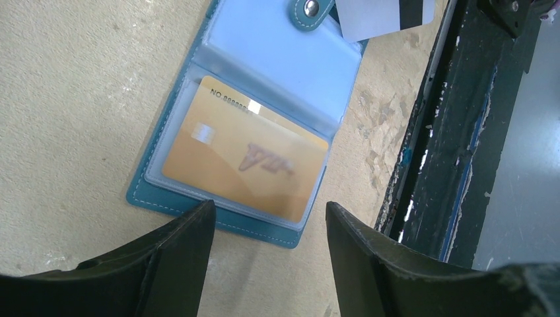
If you flipped this picture across its horizontal axis, on which side of the orange-gold card seen at [245, 155] would the white credit card seen at [372, 18] be: right or left?
right
Turn the image upside down: which of the white credit card seen at [372, 18] or the orange-gold card seen at [245, 155] would now appear lower?
the white credit card
Which way, right or left, should you tell someone standing in front of the camera and facing it to turn so the white credit card seen at [372, 18] is straight ahead?
left
If the items were numbered upward starting from the bottom of the picture, which of the white credit card seen at [372, 18] or the orange-gold card seen at [245, 155] gets the smaller number?
the orange-gold card
